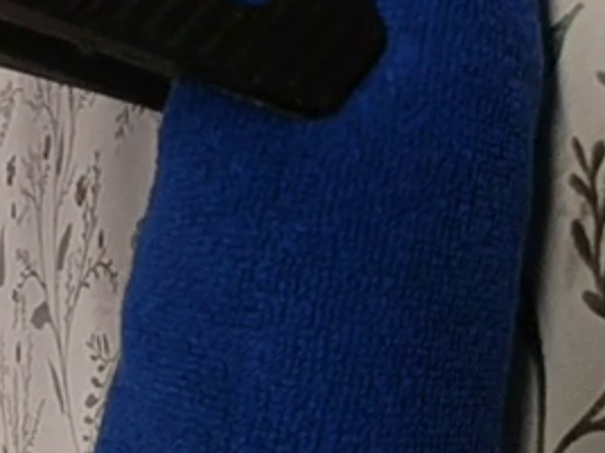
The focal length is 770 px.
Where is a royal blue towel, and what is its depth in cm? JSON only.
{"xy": [299, 442], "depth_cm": 8.8}
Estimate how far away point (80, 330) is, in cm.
26.6
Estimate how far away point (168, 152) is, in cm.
10.3
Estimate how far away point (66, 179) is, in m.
0.291
